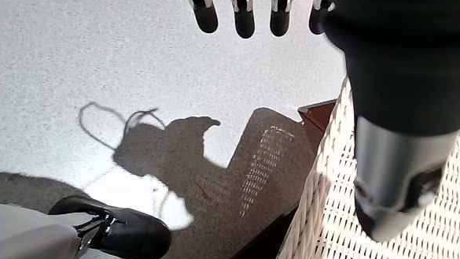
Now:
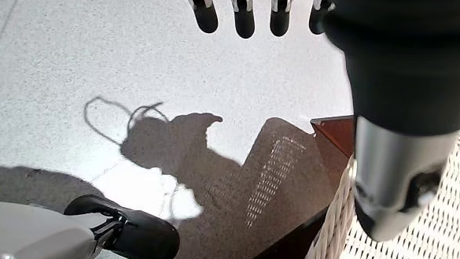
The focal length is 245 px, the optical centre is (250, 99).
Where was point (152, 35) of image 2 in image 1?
[131, 31]
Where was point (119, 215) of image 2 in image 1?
[106, 213]
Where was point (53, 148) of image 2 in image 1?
[33, 151]
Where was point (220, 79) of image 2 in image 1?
[204, 72]
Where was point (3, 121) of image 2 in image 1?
out of view
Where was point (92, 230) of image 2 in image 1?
[75, 227]
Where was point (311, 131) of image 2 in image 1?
[299, 119]
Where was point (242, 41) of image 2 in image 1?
[224, 33]
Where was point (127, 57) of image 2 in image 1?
[106, 54]
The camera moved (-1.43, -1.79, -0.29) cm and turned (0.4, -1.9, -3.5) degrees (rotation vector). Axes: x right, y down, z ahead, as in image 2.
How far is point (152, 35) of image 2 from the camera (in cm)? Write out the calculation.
Match in image 1: (131, 31)
Lens distortion: small
With the camera's turn undone = (131, 31) rotated by (-0.4, 1.9, 3.5) degrees = (145, 27)
Parallax in y = 27 - 35 = -8 px, too small to triangulate
Depth by eye ≈ 56.1 cm
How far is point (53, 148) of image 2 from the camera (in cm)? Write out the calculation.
Match in image 1: (33, 151)
Lens distortion: small
With the camera's turn undone = (33, 151) rotated by (-0.4, 1.9, 3.5) degrees = (44, 139)
Parallax in x = 44 - 53 = -9 px, too small to triangulate
Depth by eye ≈ 43.9 cm
